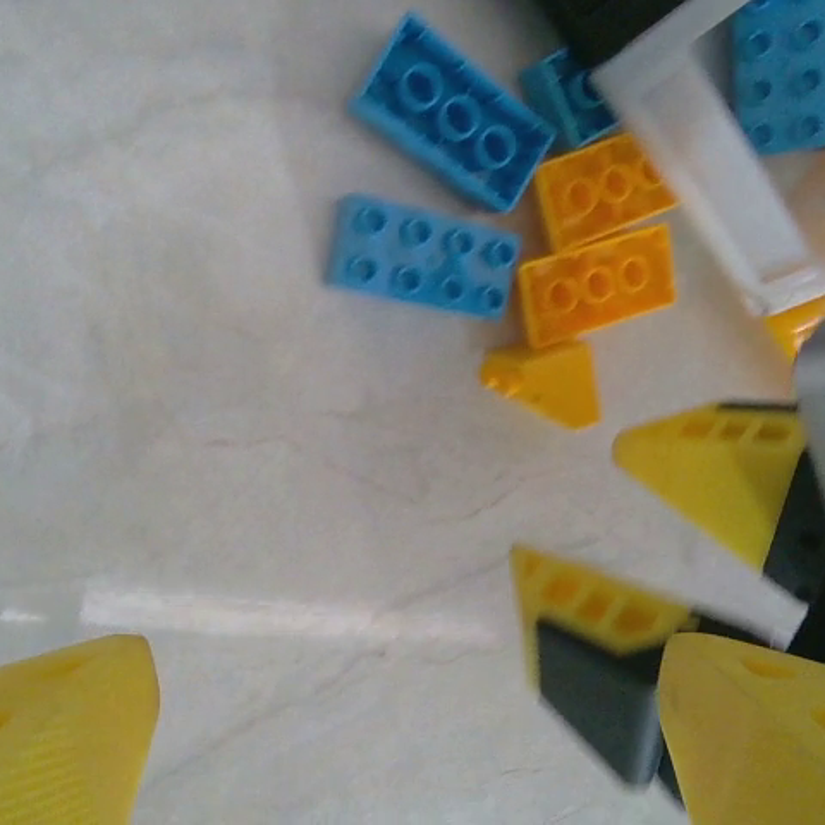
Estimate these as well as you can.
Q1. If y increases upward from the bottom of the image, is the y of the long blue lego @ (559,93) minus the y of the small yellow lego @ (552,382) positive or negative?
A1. positive

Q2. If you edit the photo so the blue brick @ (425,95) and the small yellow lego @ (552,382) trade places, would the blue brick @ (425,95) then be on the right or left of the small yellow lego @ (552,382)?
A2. right

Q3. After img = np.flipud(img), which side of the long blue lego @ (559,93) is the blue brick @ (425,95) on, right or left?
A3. left

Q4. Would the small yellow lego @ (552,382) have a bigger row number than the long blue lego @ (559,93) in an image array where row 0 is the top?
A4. yes

